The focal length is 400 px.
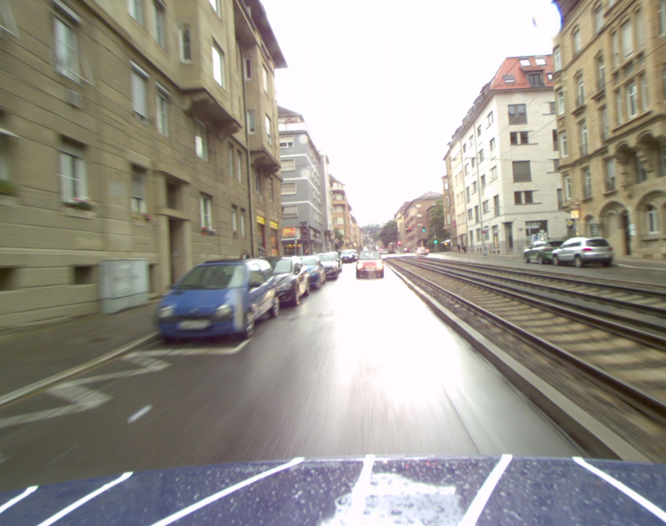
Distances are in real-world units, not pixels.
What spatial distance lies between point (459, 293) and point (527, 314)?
4675mm

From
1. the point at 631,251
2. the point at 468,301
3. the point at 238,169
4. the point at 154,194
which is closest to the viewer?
the point at 468,301

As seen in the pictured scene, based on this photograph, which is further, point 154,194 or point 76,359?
point 154,194

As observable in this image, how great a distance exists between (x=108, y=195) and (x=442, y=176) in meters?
73.5

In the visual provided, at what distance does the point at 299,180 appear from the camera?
1902 inches

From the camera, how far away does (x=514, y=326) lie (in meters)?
8.07

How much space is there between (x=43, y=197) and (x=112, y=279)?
235 cm

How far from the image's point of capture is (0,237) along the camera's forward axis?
812 cm

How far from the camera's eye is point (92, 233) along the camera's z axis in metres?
10.6

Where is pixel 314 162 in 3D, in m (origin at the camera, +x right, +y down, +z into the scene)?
(-2.03, -13.32, 53.39)

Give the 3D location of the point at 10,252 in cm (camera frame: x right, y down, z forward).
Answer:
(-601, -22, 832)

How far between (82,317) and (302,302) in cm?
588

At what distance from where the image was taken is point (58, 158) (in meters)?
9.96

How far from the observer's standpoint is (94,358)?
686 cm

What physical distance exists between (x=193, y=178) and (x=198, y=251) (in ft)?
9.38

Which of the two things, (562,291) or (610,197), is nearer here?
(562,291)

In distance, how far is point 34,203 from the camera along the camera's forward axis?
29.3 ft

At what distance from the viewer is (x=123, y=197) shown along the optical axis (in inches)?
466

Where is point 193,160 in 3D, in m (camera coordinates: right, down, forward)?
(-5.33, -4.03, 16.37)

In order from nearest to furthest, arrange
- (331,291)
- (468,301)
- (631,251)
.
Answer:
(468,301), (331,291), (631,251)

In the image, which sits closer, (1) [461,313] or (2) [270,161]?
(1) [461,313]

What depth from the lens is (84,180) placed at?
10551 millimetres

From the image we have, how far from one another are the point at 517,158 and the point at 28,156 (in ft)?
155
